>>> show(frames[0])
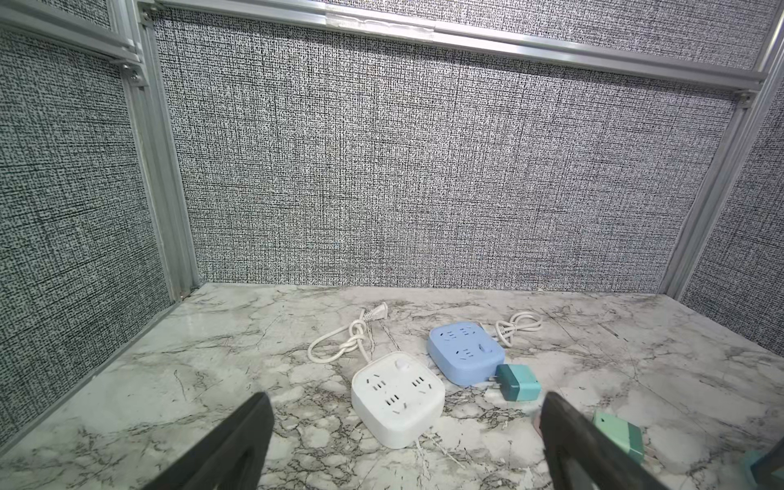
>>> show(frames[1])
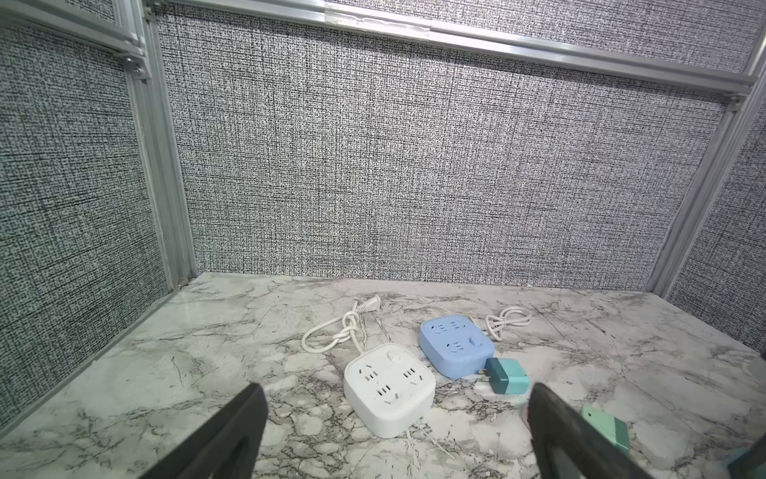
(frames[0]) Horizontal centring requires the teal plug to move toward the left.
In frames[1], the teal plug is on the right.
